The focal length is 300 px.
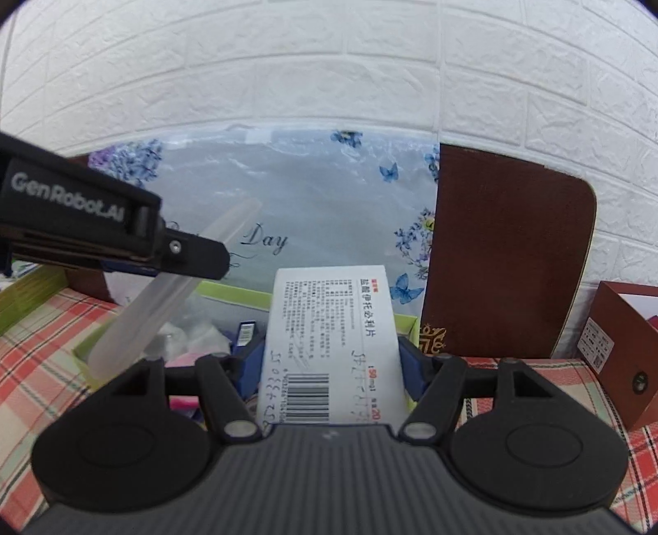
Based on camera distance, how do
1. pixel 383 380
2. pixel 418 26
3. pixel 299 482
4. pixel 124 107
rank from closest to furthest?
pixel 299 482
pixel 383 380
pixel 418 26
pixel 124 107

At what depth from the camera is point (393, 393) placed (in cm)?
11.4

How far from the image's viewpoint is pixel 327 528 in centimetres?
3.3

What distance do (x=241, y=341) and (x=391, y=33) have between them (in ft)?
1.151

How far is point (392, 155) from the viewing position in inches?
11.04

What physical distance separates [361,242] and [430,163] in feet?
0.355

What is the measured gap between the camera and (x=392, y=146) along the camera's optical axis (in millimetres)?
278

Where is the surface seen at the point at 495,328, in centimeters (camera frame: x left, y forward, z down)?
(-20.1, 32.7, 7.5)

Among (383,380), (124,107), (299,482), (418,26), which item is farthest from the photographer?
(124,107)

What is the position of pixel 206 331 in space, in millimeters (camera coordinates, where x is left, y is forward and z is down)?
(123, 283, 64)

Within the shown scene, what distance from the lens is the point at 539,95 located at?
9.43 inches

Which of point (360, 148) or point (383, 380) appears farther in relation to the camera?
point (360, 148)

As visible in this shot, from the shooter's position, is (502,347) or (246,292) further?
(502,347)

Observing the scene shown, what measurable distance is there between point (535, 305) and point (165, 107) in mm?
525

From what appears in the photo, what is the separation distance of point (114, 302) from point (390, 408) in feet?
1.644

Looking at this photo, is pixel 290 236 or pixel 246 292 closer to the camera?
pixel 246 292

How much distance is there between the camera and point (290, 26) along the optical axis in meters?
0.258

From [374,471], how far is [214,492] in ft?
0.091

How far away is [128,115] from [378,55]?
13.32 inches

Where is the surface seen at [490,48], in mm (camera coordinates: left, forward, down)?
(-172, 232, -234)

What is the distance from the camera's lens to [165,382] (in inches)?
2.90

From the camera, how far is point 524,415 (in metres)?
0.053

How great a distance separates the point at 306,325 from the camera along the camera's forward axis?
138mm
